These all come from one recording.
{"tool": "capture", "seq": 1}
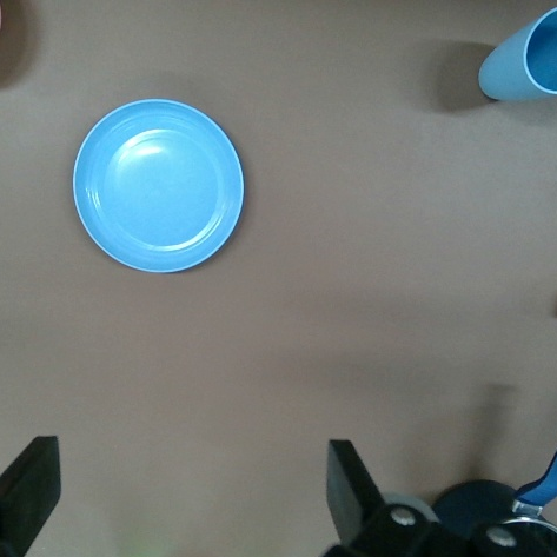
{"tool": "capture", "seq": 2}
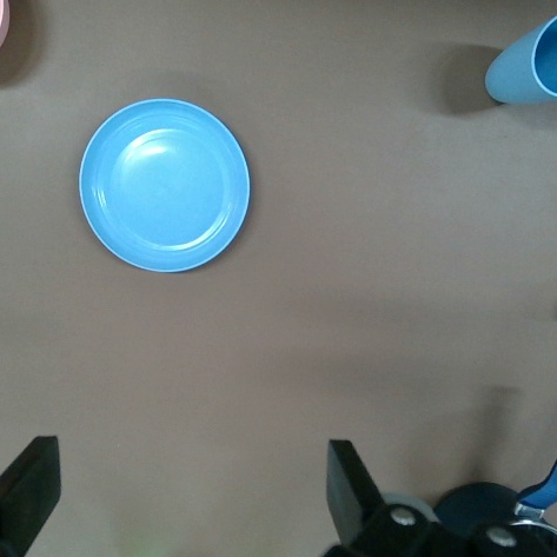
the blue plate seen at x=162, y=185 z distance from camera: 21.7 inches.
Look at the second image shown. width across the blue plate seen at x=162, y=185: 7.9 inches.
